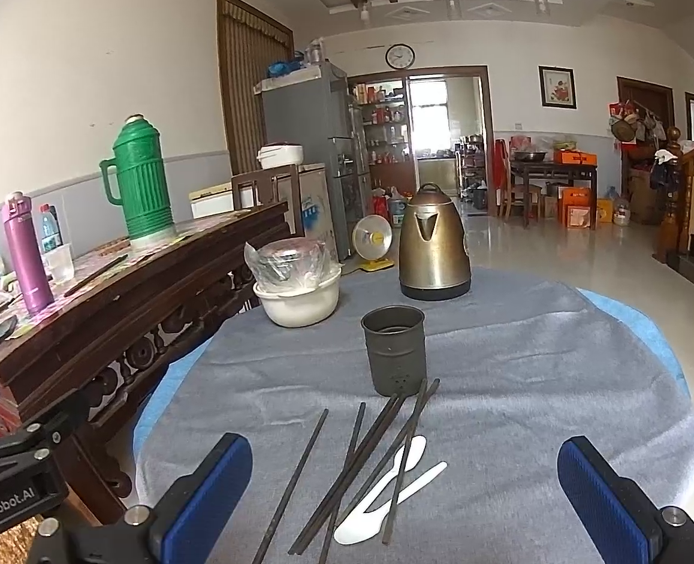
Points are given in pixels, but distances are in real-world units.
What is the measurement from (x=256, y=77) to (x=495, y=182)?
3156mm

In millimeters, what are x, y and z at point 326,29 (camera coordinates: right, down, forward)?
(-388, -3262, 3941)

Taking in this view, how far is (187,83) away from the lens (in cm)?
207.5

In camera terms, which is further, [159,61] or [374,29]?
[374,29]

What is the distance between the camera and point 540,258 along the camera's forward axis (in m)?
2.746

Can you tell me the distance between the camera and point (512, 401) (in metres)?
0.414

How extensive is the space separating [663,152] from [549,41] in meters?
2.566

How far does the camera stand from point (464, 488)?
30.9 centimetres

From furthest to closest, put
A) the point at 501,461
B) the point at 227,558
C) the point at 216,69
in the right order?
the point at 216,69 > the point at 501,461 > the point at 227,558

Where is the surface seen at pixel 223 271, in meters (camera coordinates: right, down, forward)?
(-0.301, -0.032, 0.865)

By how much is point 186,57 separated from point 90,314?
232.7cm

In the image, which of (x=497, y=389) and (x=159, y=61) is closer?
(x=497, y=389)

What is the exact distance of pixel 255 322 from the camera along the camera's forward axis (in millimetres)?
779

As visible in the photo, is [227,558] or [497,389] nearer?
[227,558]

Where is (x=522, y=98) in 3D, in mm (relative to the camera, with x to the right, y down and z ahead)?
(2126, -2454, 3944)

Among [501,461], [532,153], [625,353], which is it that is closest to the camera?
[501,461]

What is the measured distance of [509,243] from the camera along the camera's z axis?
3.268 metres

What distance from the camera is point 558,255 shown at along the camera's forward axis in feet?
9.122

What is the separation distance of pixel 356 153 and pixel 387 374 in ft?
12.124

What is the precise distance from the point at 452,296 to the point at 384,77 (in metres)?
4.495

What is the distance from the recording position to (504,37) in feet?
12.057

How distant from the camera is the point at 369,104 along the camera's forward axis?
4.510 m

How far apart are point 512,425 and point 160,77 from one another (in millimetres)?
2467
